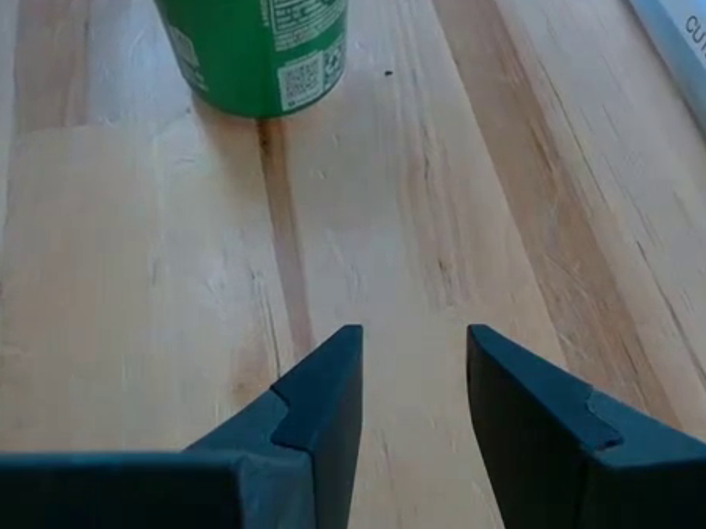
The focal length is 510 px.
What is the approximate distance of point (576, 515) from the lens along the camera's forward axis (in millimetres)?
61

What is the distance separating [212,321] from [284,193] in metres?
0.053

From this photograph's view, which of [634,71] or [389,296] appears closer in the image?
[389,296]

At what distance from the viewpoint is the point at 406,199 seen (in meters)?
0.187

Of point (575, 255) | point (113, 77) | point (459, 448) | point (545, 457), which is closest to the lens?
point (545, 457)

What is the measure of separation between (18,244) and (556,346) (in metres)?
0.185

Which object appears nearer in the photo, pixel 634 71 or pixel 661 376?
pixel 661 376

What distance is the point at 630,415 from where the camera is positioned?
6.6 centimetres

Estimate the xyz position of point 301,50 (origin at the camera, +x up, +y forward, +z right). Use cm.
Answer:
(7.0, 16.5, -1.7)

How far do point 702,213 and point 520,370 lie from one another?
15.7 centimetres

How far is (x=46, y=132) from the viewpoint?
193 millimetres

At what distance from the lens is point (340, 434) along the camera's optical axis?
0.070m

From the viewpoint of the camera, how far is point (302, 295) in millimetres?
171

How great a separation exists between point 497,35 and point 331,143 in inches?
3.74

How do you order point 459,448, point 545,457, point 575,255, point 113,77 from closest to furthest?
point 545,457, point 459,448, point 575,255, point 113,77

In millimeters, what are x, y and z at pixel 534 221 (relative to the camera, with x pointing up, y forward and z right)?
(16, 185, 67)

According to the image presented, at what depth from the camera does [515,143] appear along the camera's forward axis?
7.84 inches

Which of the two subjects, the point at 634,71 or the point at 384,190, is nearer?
the point at 384,190

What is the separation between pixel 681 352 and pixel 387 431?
10.4cm

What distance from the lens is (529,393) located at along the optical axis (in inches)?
2.86

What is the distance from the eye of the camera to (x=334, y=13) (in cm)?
16.3

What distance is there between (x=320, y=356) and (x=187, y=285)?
0.323 ft

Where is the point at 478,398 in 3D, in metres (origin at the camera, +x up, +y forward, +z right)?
(-0.025, 0.095, 0.024)
